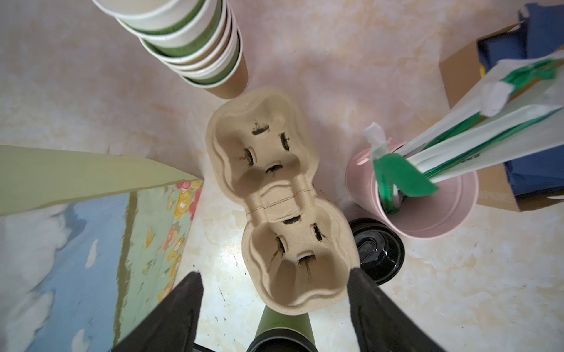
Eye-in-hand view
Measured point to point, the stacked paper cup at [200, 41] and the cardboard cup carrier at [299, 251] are 23 centimeters apart.
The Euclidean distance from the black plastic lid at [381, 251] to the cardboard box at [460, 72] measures 26 centimeters.
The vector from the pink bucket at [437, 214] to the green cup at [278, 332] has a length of 21 centimeters.
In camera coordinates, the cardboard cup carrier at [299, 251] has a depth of 24 centimeters.
